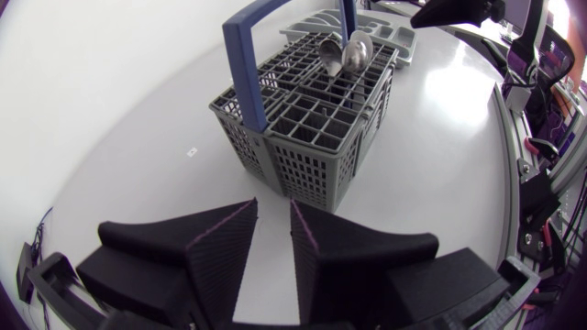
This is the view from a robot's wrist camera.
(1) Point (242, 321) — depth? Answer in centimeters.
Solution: about 16.4 cm
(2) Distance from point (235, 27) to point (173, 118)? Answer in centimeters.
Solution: about 37.7 cm
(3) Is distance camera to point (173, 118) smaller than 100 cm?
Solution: yes
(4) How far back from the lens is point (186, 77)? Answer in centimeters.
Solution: about 55.5 cm
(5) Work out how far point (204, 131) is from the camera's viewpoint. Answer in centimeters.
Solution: about 36.9 cm
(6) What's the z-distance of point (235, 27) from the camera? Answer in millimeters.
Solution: about 114 mm
